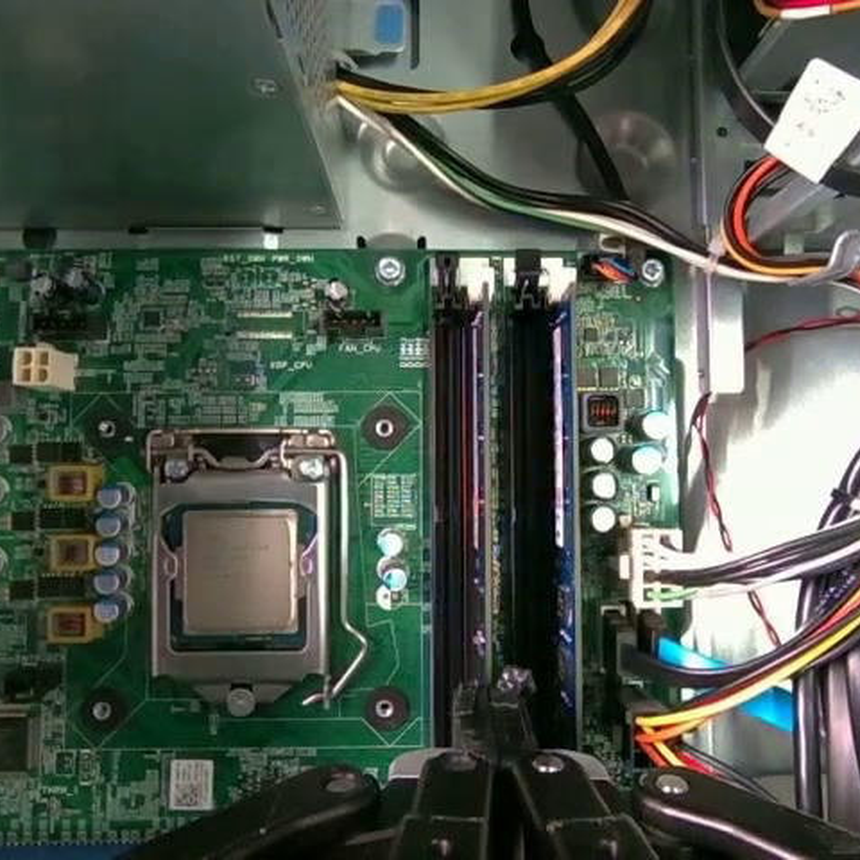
Would a finger opening of 7cm be too small for the silver square processor?
[1] No
[2] Yes

[1] No

The spot occupied by the motherboard @ (217, 509) is where the silver square processor @ (240, 554) needs to end up; what move in the camera's left/right, up/down and forward/back directions gets it there?

Left by 0.6cm, up by 1.2cm, forward by 0.1cm

